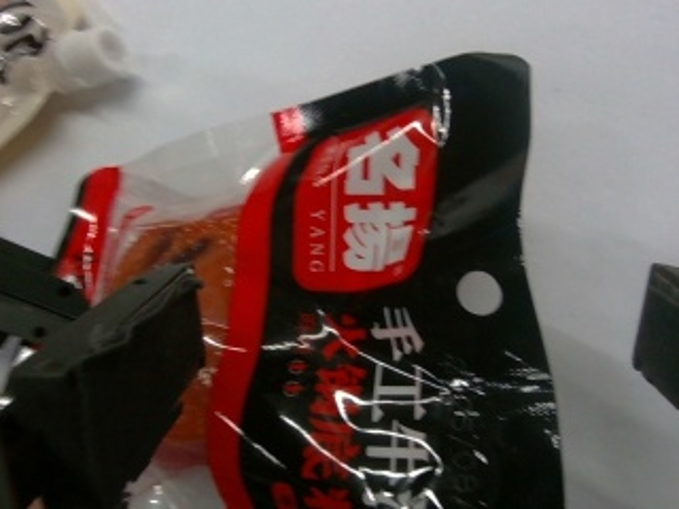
3D dist the spot at pixel (631, 401) to the spot at pixel (669, 291) (cm) = 5.1
range to the spot at pixel (162, 85) (cm) = 19.0
depth diff the spot at pixel (631, 401) - the spot at pixel (669, 291) (cm) = 3.7
camera-to-spot at pixel (635, 85) distance (cm) = 13.8
the spot at pixel (147, 43) camera distance (cm) = 20.2
